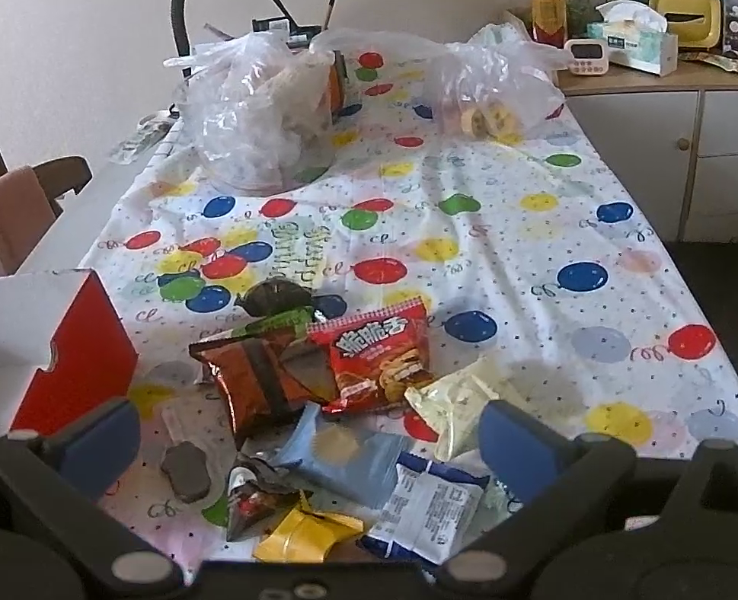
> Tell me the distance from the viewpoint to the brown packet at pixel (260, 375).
40.7 centimeters.
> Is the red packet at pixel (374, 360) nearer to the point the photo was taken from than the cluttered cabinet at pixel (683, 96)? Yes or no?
Yes.
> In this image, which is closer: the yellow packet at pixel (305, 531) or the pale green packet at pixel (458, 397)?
The yellow packet.
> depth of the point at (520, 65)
67.5 centimeters.
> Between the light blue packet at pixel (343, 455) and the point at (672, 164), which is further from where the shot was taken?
The point at (672, 164).
